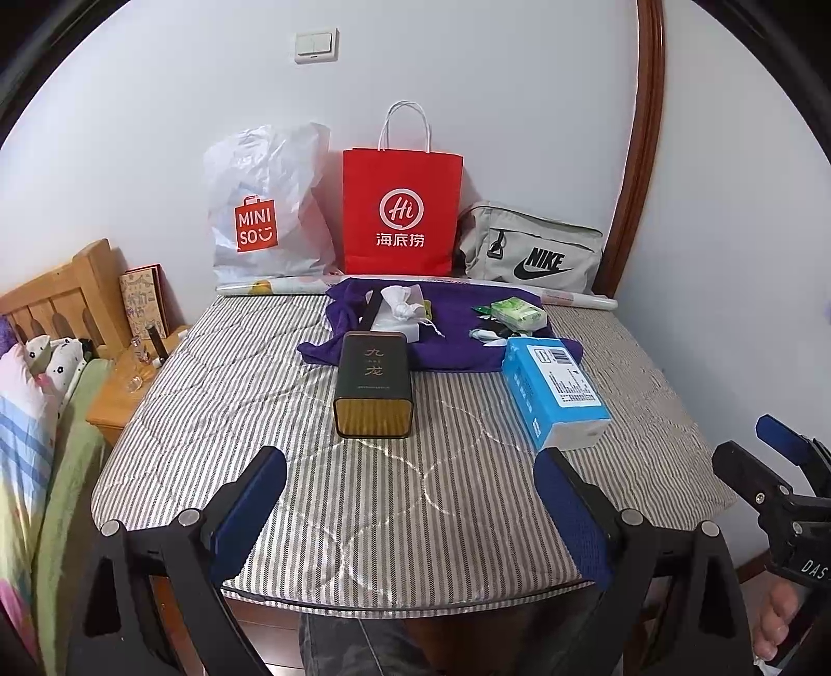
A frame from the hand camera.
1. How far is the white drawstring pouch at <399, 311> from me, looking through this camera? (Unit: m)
approximately 0.443 meters
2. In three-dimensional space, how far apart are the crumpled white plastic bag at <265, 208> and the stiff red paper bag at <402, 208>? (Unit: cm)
approximately 26.2 centimeters
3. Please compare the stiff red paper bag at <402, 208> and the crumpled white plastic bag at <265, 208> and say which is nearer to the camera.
the crumpled white plastic bag
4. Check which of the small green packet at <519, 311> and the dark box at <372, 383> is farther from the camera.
the small green packet
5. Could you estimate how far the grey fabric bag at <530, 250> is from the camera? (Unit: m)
approximately 0.610 meters
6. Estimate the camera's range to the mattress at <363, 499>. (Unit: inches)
approximately 11.4 inches
